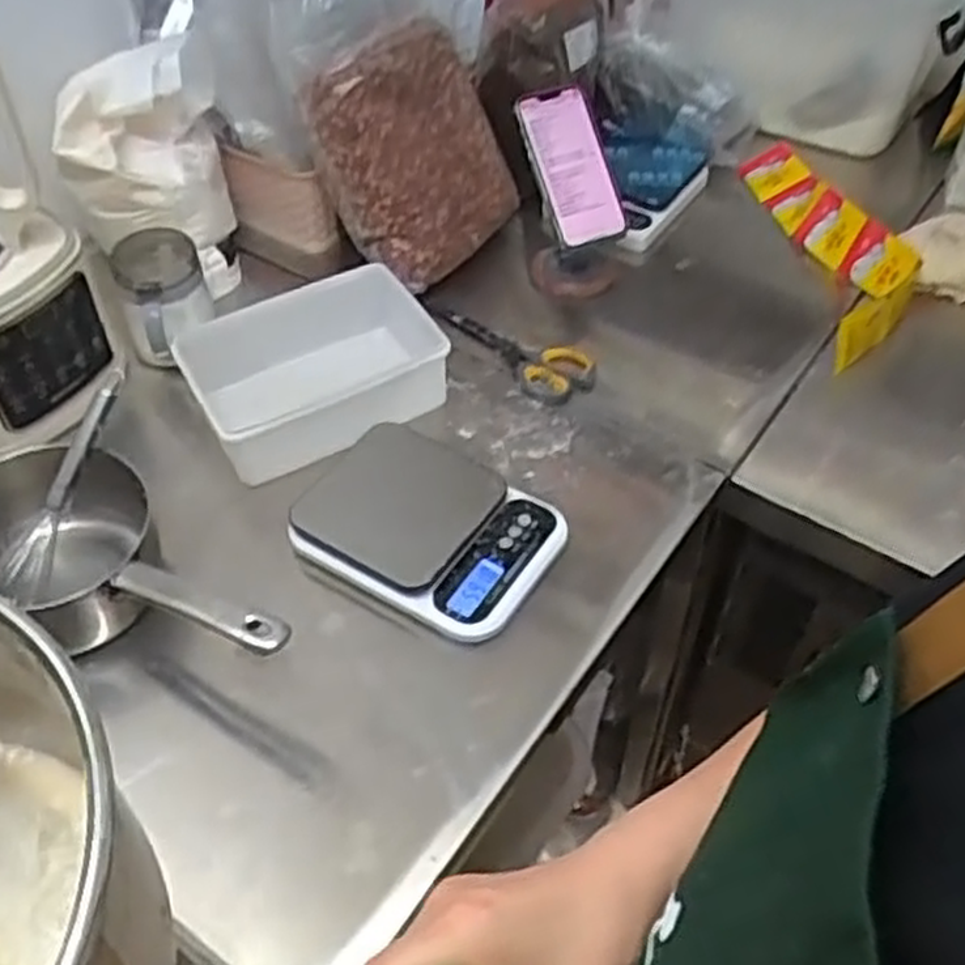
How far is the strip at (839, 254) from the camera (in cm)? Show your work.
Endpoints: (776, 142), (876, 345)
Physical span ≈ 24.2 cm
Apparent span = √((876 - 776)² + (345 - 142)²) = 226 px
Focal length ≈ 1000 px
Depth = focal length × physical span / apparent span = 1000 × 24.2 / 226 = 107.1 cm
